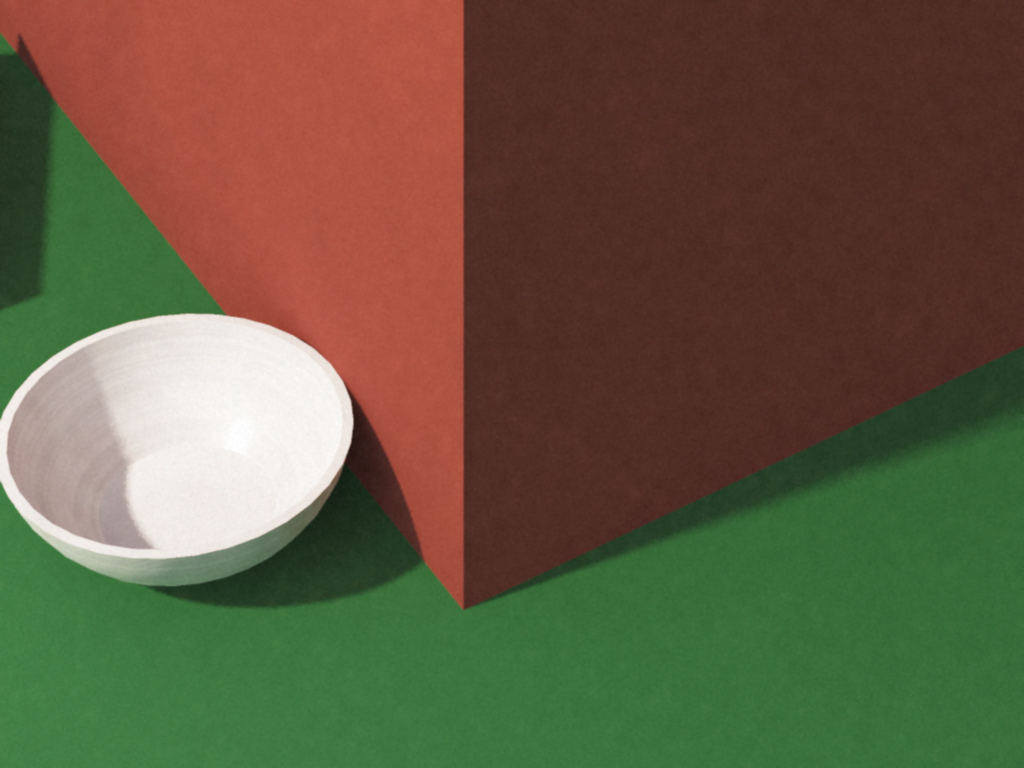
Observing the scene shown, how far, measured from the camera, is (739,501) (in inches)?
20.65

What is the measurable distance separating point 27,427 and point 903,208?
255 mm

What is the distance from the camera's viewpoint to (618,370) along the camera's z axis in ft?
1.528

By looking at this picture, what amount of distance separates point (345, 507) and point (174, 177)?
135 millimetres

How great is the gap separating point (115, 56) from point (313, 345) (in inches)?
5.49

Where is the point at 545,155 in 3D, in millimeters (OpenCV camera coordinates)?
(8, -52, 403)

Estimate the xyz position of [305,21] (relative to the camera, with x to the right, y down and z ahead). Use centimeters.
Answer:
(-5.1, -9.0, 43.8)

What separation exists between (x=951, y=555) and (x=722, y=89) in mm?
167

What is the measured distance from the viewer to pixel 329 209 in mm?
470

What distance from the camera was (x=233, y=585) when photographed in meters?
0.496

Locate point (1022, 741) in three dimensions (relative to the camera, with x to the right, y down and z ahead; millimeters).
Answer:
(133, 93, 462)

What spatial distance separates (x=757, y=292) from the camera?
0.480 meters

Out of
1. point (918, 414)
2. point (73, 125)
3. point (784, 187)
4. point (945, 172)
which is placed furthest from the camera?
point (73, 125)

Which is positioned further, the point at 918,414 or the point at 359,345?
the point at 918,414

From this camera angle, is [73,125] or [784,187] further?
[73,125]

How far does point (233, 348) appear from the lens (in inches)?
20.82

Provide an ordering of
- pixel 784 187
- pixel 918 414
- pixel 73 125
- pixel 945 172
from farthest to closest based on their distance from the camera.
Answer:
1. pixel 73 125
2. pixel 918 414
3. pixel 945 172
4. pixel 784 187

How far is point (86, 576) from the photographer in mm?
498

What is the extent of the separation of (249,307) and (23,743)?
16.2cm

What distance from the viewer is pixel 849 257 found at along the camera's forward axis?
0.494 metres

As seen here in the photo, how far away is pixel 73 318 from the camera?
0.581m

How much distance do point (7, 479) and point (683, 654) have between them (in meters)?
0.189
